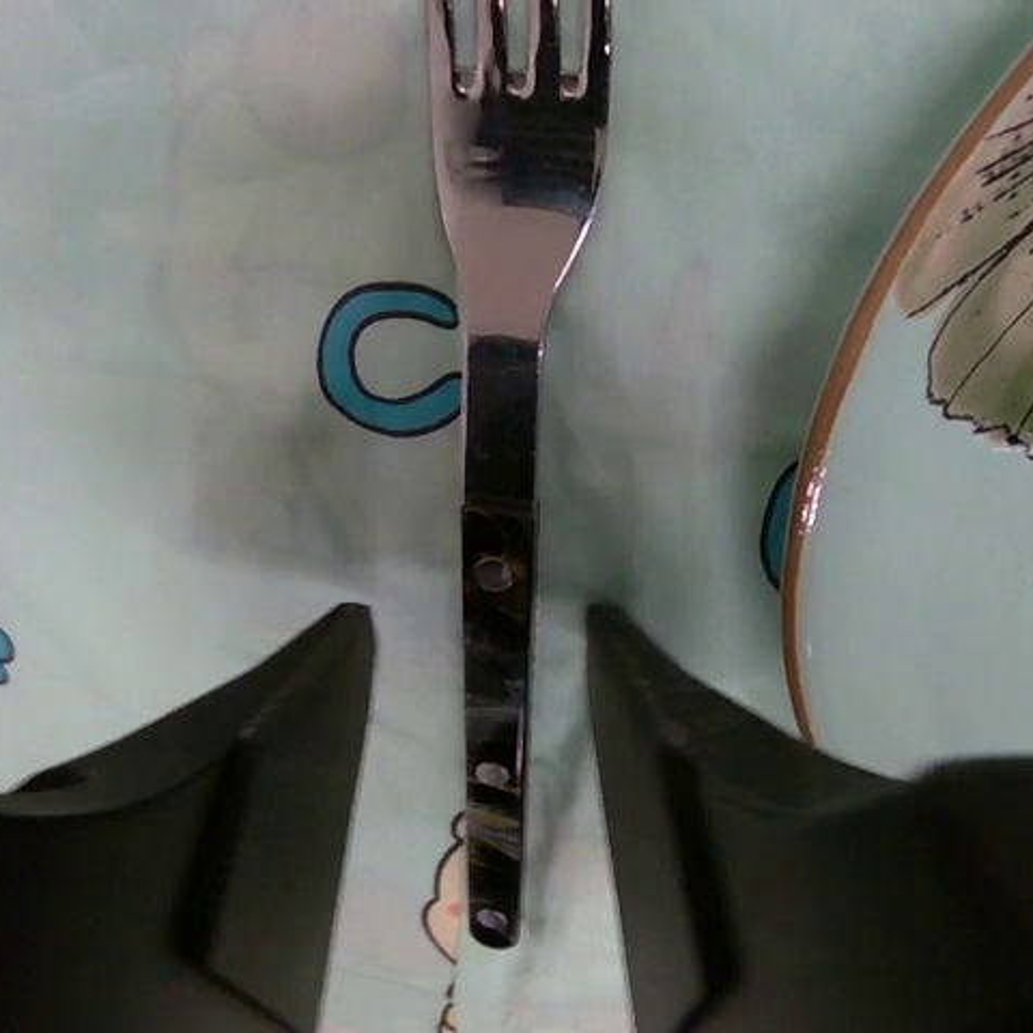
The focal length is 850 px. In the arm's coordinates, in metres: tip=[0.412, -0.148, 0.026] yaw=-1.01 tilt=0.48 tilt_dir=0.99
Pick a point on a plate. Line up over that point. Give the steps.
Plate: at (986, 575)
Spot straight below the gripper: (474, 620)
Gap right in the image ≈ 0.079 m
Gap up in the image ≈ 0.019 m
Image right, in the arm's axes = (cos(yaw), sin(yaw)) = (cos(-1.01), sin(-1.01)) = (0.532, -0.847)
Image up, in the arm's axes = (-sin(yaw), cos(yaw)) = (0.847, 0.532)
Move = gap right * image right + gap up * image up = 0.079 * (0.532, -0.847) + 0.019 * (0.847, 0.532) = (0.058, -0.057) m
New position = tip + move = (0.412, -0.148) + (0.058, -0.057) = (0.470, -0.205) m
Distance to move = sqrt(0.058^2 + (-0.057)^2) = 0.081 m
Lined up before moving (within 0.02 m)? 0.081 >= 0.02, so no
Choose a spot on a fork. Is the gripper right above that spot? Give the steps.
Fork: at (517, 130)
Spot straight below the gripper: (474, 620)
Gap right in the image ≈ 0.008 m
Gap up in the image ≈ 0.079 m
Image right, in the arm's axes = (cos(yaw), sin(yaw)) = (cos(-1.01), sin(-1.01)) = (0.532, -0.847)
Image up, in the arm's axes = (-sin(yaw), cos(yaw)) = (0.847, 0.532)
Move = gap right * image right + gap up * image up = 0.008 * (0.532, -0.847) + 0.079 * (0.847, 0.532) = (0.071, 0.035) m
New position = tip + move = (0.412, -0.148) + (0.071, 0.035) = (0.483, -0.113) m
Distance to move = sqrt(0.071^2 + 0.035^2) = 0.079 m
Lined up (within 0.02 m)? 0.079 >= 0.02, so no
